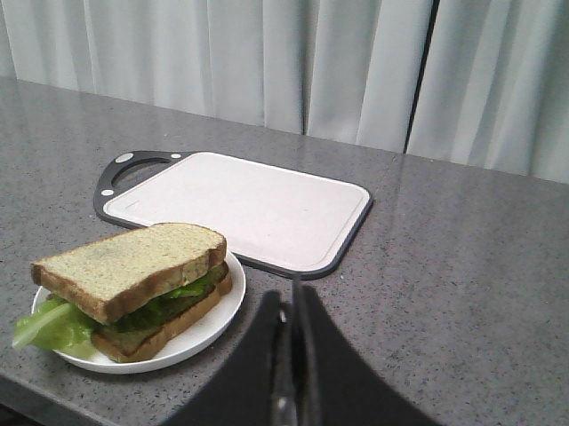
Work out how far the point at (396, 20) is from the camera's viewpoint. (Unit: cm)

70.6 centimetres

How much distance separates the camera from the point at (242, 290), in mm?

404 millimetres

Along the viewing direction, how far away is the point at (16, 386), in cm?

33.8 centimetres

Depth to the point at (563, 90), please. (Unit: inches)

26.2 inches

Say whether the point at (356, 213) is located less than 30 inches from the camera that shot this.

yes

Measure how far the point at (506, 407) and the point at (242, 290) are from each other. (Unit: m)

0.230 metres

